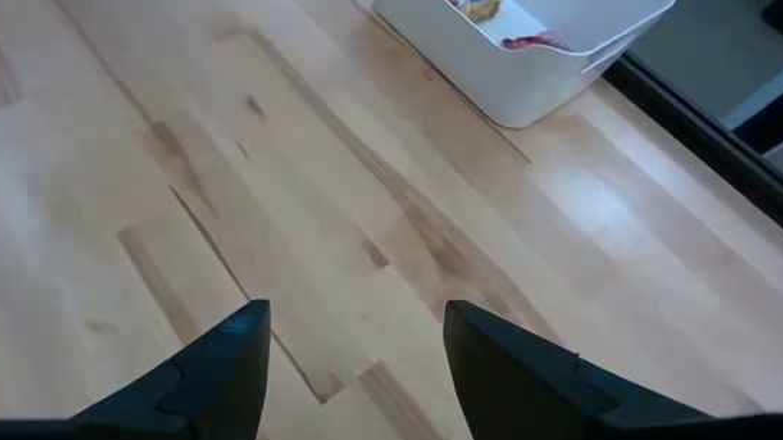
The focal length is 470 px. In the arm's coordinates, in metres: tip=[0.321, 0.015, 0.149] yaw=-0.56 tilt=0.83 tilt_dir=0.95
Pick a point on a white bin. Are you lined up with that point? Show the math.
White bin: pixel (518, 82)
Where the gripper would land if lowered vertically: (325, 418)
Offset right in the image ≈ 0.129 m
Offset up in the image ≈ 0.213 m
Image right, in the arm's axes = (cos(yaw), sin(yaw)) = (cos(-0.56), sin(-0.56)) = (0.847, -0.531)
Image up, in the arm's axes = (-sin(yaw), cos(yaw)) = (0.531, 0.847)
Move = offset right · image right + offset up · image up = 0.129 · (0.847, -0.531) + 0.213 · (0.531, 0.847) = (0.222, 0.112) m
Target = tip + move = (0.321, 0.015) + (0.222, 0.112) = (0.543, 0.127) m
Distance to move = √(0.222² + 0.112²) = 0.249 m
Lined up (within 0.02 m)? 0.249 ≥ 0.02, so no
